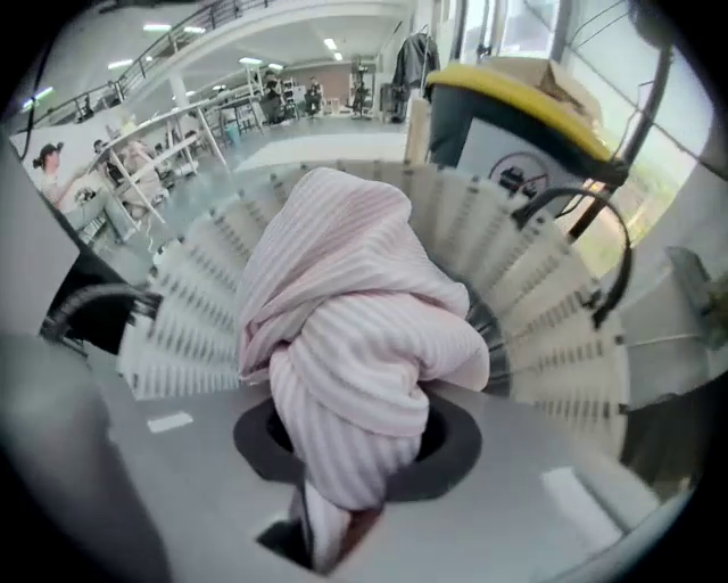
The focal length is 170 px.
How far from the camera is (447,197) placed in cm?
19.1

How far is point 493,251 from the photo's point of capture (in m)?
0.19

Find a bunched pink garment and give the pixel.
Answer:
(348, 297)

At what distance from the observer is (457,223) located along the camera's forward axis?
20.4 cm

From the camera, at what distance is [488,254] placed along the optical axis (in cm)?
19.4

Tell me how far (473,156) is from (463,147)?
0.02 m

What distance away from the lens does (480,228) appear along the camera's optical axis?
188 mm

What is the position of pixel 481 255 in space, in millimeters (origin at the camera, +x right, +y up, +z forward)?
(165, 41, 203)

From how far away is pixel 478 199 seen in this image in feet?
0.56

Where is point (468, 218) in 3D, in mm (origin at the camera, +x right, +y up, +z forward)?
(139, 88, 192)

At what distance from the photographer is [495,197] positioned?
15.6cm

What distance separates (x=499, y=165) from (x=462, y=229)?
0.16m

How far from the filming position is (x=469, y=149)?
0.698 ft
